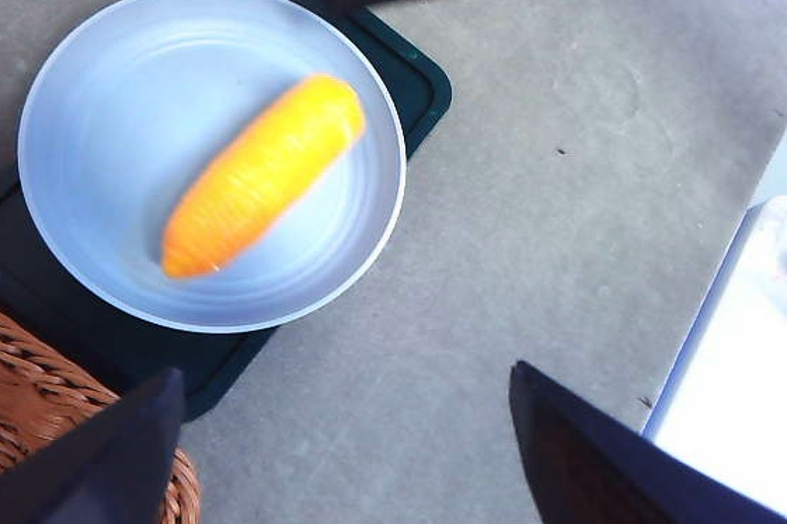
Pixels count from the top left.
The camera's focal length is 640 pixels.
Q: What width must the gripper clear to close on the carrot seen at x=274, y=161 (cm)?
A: Close to 4.7 centimetres.
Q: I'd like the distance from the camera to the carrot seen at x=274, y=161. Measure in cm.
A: Looks like 33.9 centimetres.
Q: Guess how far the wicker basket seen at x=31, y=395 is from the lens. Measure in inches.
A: It's roughly 10.9 inches from the lens.
